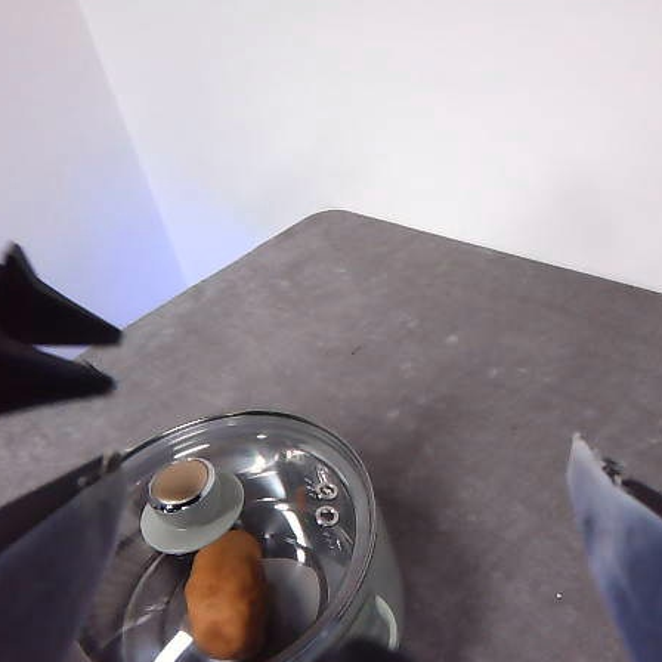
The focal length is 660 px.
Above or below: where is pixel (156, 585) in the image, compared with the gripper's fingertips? Below
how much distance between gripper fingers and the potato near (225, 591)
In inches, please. 14.6 in
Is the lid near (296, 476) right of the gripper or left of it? Left
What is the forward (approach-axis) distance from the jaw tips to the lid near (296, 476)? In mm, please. 346 mm
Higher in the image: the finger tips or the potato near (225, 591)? The finger tips
